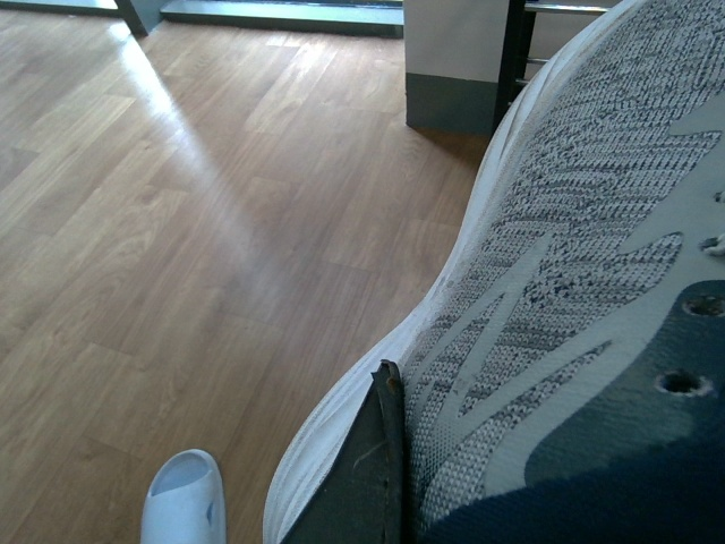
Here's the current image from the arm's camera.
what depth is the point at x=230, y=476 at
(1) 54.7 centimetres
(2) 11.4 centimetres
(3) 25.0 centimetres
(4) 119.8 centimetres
(1)
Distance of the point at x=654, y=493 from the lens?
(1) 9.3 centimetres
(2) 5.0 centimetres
(2)
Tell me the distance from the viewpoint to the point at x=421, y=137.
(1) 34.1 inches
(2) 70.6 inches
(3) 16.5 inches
(1)
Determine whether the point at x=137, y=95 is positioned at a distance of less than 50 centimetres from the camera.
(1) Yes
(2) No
(2)
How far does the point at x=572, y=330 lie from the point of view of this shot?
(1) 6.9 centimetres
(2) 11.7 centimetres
(1)
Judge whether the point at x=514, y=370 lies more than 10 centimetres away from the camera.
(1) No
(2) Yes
(1)
